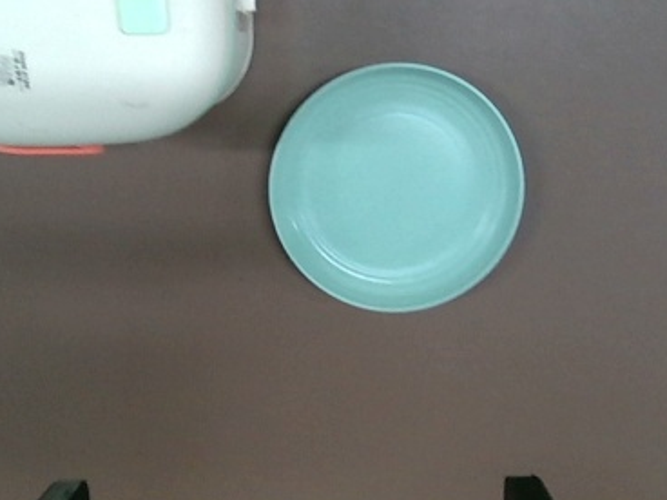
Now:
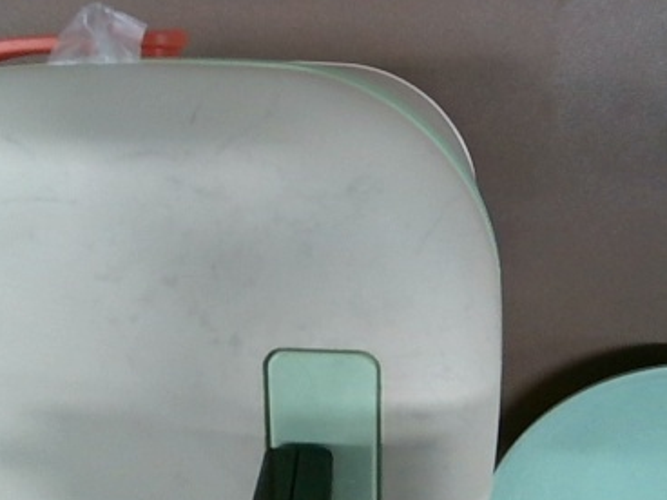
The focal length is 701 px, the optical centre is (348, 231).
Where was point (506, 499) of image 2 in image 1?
[287, 169]
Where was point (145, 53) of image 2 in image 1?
out of view
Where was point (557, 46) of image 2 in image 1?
out of view
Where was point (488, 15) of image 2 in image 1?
out of view
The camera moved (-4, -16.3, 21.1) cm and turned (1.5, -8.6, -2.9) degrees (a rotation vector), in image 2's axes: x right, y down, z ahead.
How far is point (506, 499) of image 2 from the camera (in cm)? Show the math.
In image 1: (287, 169)
Lens distortion: small
With the camera's turn undone = (287, 169) rotated by (-1.5, 8.6, 2.9) degrees = (395, 187)
Shift in y = 187 − 499 = -312 px
Pixels from centre = 187 − 231 = -44 px
Depth = (focal length × move down − pixels from centre × move ahead) ÷ shift = (701 × (-16.3) − (-44) × 21.1) ÷ (-312) = (-11426.3 − (-928.4)) ÷ (-312) = -10497.9 ÷ (-312) = 33.6 cm
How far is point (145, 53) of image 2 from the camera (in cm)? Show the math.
In image 1: out of view, so can't triangulate
Estimated depth ≈ 17.5 cm
